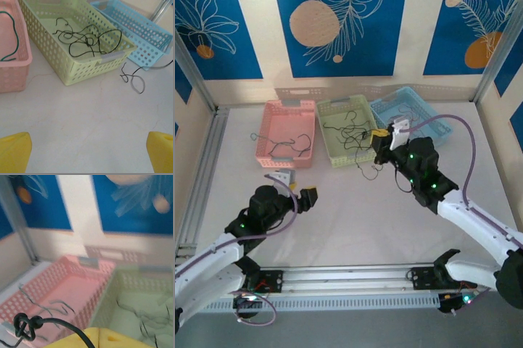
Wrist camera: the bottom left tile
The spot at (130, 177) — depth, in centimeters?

Roughly 47.9 cm.

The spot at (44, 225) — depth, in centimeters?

Roughly 77.0 cm.

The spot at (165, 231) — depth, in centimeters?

Roughly 50.2 cm.

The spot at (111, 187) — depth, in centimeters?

Roughly 52.3 cm.

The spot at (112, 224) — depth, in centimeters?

Roughly 58.6 cm.

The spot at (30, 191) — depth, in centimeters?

Roughly 71.0 cm.

